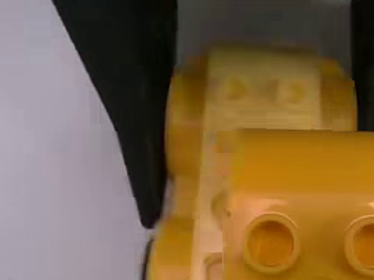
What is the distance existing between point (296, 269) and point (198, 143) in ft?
0.22

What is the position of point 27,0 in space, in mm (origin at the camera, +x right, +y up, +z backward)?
(-59, 52, -218)

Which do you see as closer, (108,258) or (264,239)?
(264,239)

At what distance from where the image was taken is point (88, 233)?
0.19 metres

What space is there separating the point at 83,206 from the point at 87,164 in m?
0.01

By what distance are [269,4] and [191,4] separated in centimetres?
2.9

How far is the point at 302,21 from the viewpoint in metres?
0.20

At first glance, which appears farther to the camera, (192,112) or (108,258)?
(108,258)

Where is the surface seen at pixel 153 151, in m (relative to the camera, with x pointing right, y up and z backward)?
(-0.008, -0.003, -0.151)

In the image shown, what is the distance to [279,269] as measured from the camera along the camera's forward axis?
81mm

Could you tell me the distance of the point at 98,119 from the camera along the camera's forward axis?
198 millimetres

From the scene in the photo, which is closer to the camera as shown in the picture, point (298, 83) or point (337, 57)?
point (298, 83)

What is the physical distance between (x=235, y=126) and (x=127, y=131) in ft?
0.09

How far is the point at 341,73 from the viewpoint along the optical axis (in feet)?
0.48

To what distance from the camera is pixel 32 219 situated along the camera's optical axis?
19.2cm

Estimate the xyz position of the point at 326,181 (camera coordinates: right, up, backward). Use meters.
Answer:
(0.023, -0.007, -0.086)

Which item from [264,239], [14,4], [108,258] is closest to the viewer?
[264,239]

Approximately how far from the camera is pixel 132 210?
0.611 feet

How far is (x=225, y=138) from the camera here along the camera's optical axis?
0.456 ft

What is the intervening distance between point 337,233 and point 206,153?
0.06 m

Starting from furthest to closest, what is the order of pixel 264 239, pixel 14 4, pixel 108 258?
pixel 14 4 → pixel 108 258 → pixel 264 239

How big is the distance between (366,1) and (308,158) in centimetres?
7.0

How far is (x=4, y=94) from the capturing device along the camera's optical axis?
0.21m
